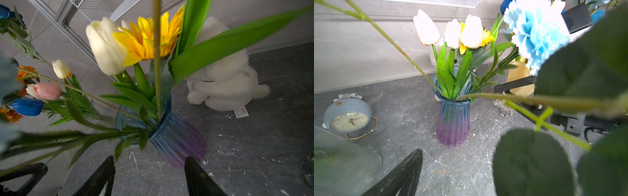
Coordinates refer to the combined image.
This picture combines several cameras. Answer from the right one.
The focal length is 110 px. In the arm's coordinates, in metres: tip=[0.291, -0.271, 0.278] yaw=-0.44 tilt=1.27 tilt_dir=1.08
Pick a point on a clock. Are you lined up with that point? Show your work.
Clock: at (348, 117)
Spot straight below the gripper: (454, 193)
Gap right in the image ≈ -0.295 m
Gap up in the image ≈ 0.132 m
Image right, in the arm's axes = (cos(yaw), sin(yaw)) = (cos(-0.44), sin(-0.44)) = (0.905, -0.426)
Image up, in the arm's axes = (-sin(yaw), cos(yaw)) = (0.426, 0.905)
Move = gap right × image right + gap up × image up = -0.295 × (0.905, -0.426) + 0.132 × (0.426, 0.905) = (-0.211, 0.245) m
Target = tip + move = (0.291, -0.271) + (-0.211, 0.245) = (0.080, -0.026) m
Distance to move = √((-0.211)² + 0.245²) = 0.323 m
Lined up (within 0.02 m)? 0.323 ≥ 0.02, so no
